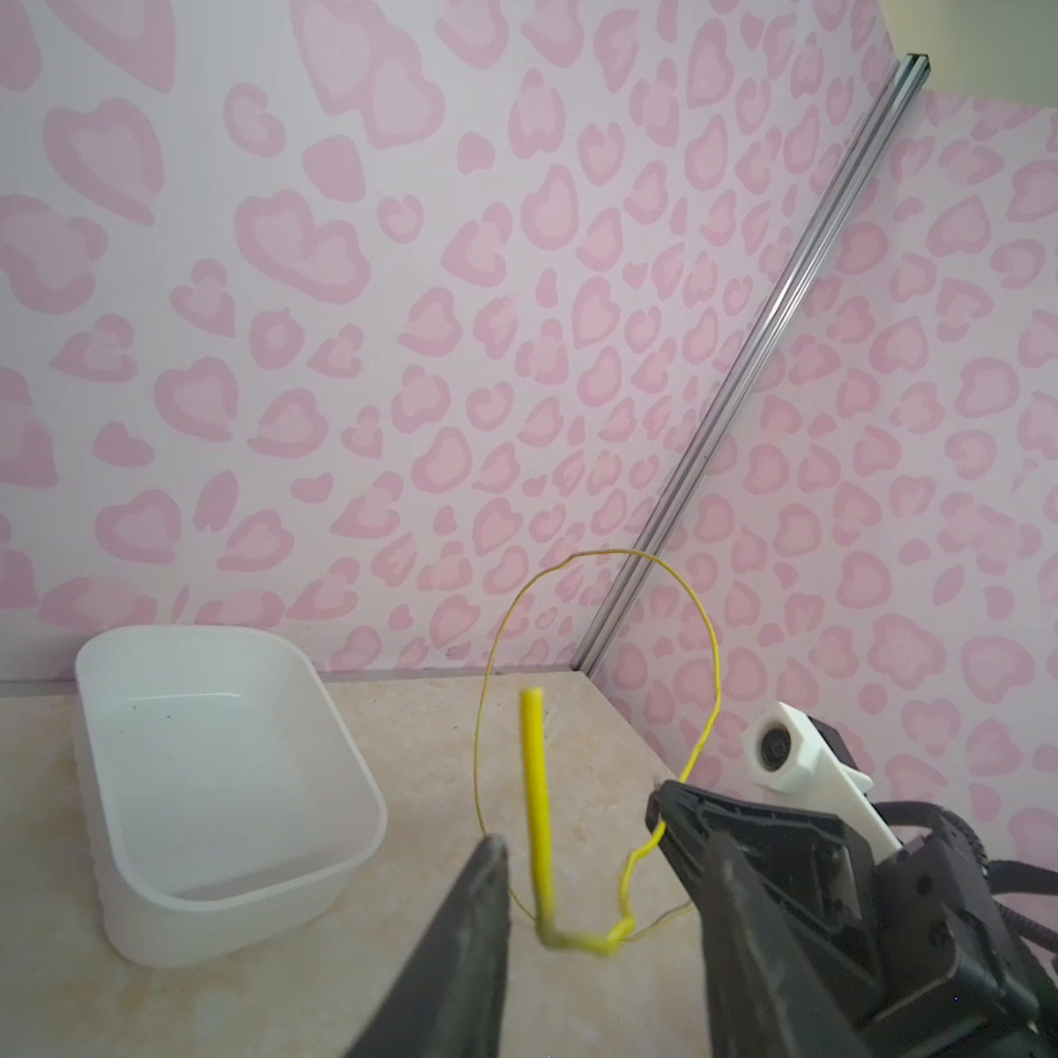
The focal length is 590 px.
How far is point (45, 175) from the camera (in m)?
0.357
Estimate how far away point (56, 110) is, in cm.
34.9
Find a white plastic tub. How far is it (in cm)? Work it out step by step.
Location: (232, 799)
Edge pixels: (200, 627), (258, 940)
Size in pixels = √((258 - 200)² + (940 - 627)²) = 318 px
Real size ≈ 24.5 cm
Distance from the camera = focal length · real size / size in pixels = 590 · 24.5 / 318 = 45.5 cm
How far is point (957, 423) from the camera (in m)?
0.741
